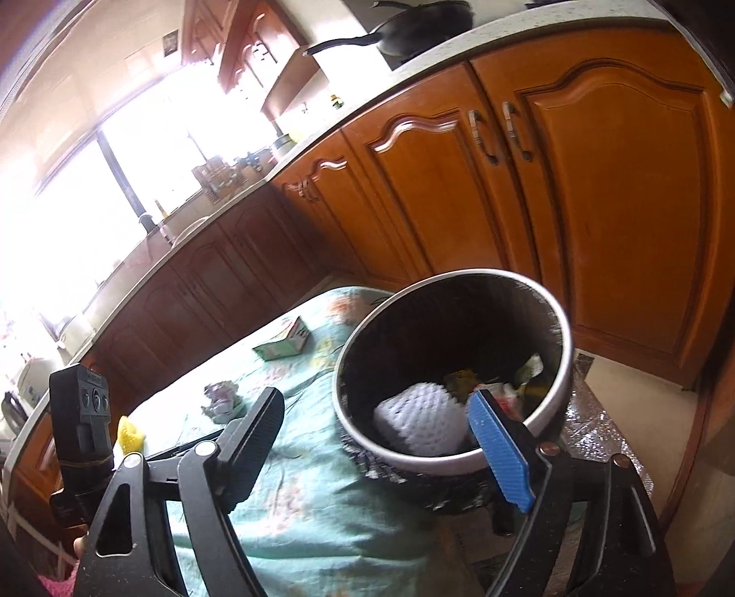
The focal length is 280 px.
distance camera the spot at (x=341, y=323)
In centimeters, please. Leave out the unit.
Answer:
37.7
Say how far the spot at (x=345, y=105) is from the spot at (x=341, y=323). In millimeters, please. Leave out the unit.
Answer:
560
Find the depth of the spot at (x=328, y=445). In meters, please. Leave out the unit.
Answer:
0.224
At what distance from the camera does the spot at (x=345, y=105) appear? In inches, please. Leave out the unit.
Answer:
22.0
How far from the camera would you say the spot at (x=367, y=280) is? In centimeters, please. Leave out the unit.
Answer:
130.0
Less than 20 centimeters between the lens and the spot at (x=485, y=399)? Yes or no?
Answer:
Yes
